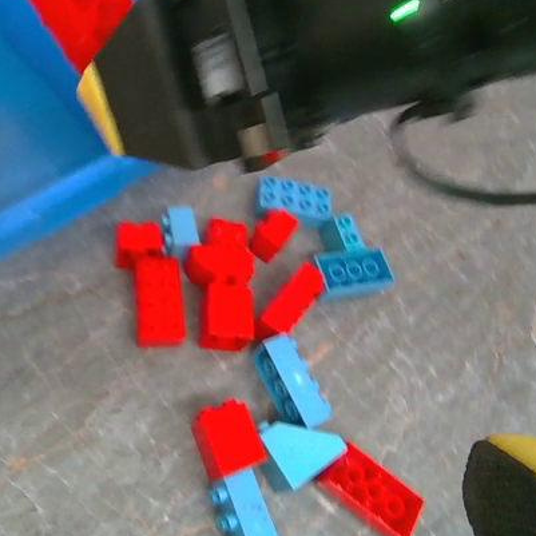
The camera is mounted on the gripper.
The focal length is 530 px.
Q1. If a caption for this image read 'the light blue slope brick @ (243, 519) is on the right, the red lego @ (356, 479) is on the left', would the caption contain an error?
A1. Yes

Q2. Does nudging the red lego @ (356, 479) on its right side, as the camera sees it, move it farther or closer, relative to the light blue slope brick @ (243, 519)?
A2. Closer

